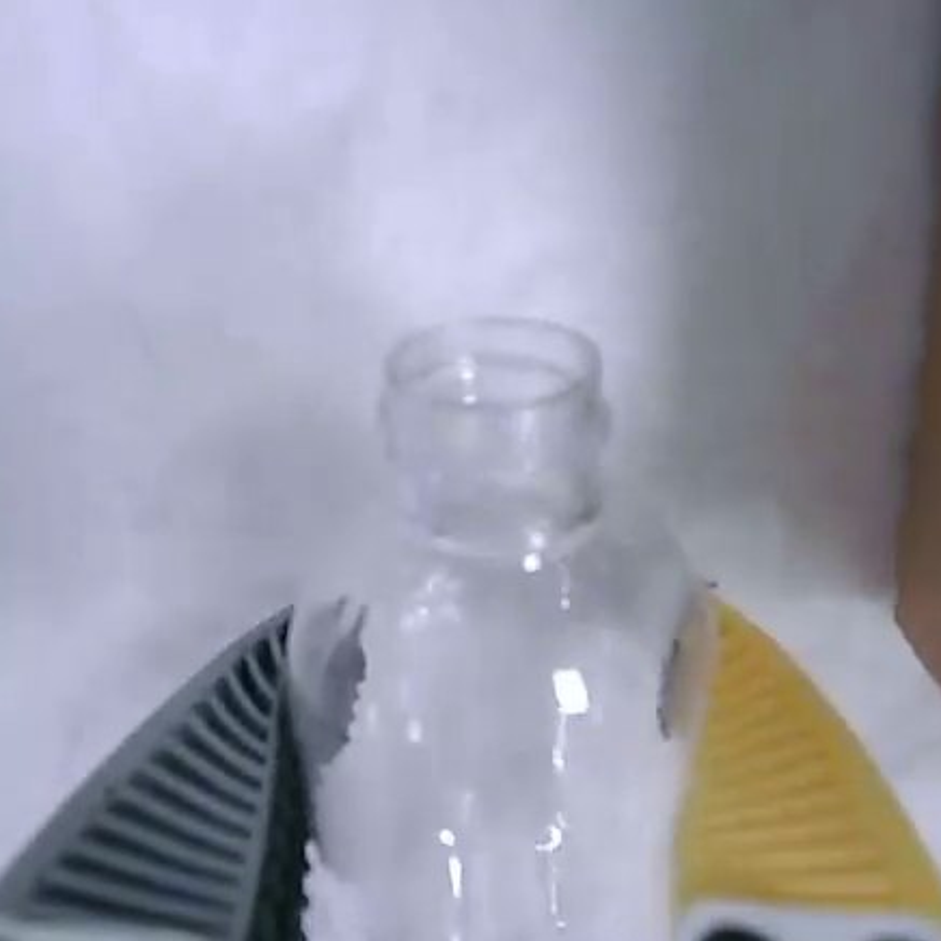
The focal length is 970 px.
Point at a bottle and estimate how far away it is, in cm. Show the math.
Position in the image: (488, 644)
Opposite edges: (290, 650), (708, 650)
Size in pixels = 708 - 290 = 418 px
Real size ~ 4.6 cm
Depth = focal length * real size / size in pixels = 970 * 4.6 / 418 = 10.7 cm
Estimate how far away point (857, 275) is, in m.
0.121
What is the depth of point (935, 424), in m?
0.118
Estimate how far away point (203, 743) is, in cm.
9.7
